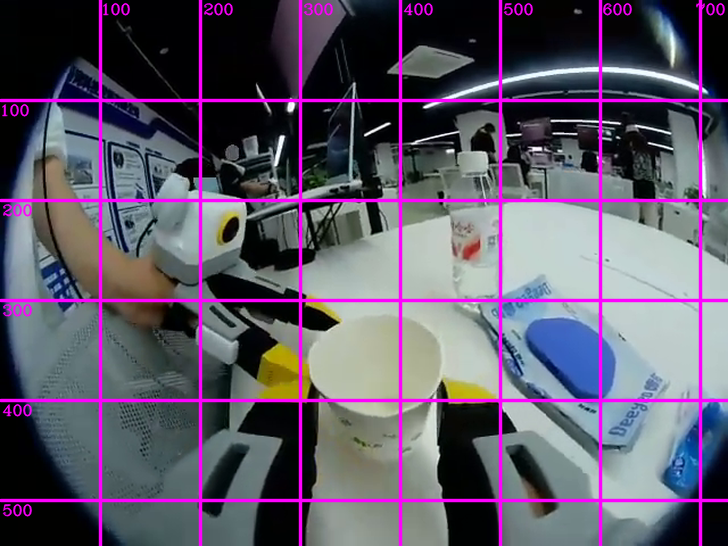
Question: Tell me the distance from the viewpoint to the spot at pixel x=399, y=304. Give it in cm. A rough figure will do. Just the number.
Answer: 31

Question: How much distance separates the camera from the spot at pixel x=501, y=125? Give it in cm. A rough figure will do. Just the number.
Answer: 403

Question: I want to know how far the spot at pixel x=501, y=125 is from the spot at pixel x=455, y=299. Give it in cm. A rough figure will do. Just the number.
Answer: 575

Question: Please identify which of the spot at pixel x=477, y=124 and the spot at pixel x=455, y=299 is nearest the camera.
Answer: spot at pixel x=455, y=299

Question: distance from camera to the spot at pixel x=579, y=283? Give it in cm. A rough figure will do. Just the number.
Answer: 26

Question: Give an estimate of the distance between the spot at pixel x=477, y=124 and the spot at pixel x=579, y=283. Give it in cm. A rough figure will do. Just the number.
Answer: 561

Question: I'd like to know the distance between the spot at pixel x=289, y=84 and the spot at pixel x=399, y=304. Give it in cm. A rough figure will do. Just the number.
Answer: 89

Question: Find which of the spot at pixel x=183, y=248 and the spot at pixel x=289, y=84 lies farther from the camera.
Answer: spot at pixel x=289, y=84

